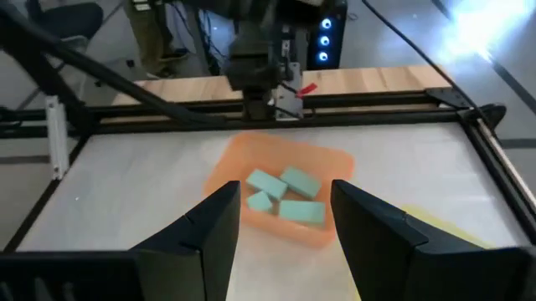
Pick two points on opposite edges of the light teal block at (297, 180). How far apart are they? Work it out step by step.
Actual size ~ 6.1 cm
Edge pixels: (283, 173), (318, 191)
Size in pixels = sqrt((318 - 283)**2 + (191 - 173)**2) = 39 px
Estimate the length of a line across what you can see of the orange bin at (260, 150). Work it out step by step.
Actual size ~ 13.8 cm
Edge pixels: (264, 230), (289, 141)
Size in pixels = sqrt((289 - 264)**2 + (230 - 141)**2) = 92 px
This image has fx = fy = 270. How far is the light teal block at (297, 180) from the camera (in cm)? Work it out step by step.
Distance from the camera = focal length * actual size / size in pixels = 270 * 6.1 / 39 = 42.2 cm
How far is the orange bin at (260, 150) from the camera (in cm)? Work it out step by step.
Distance from the camera = focal length * actual size / size in pixels = 270 * 13.8 / 92 = 40.5 cm
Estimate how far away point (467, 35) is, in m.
2.253
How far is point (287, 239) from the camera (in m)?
0.381
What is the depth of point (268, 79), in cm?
43.6
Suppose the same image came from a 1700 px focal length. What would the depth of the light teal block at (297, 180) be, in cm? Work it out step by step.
Distance from the camera = focal length * actual size / size in pixels = 1700 * 6.1 / 39 = 265.9 cm
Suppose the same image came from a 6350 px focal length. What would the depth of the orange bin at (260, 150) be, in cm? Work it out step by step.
Distance from the camera = focal length * actual size / size in pixels = 6350 * 13.8 / 92 = 952.5 cm
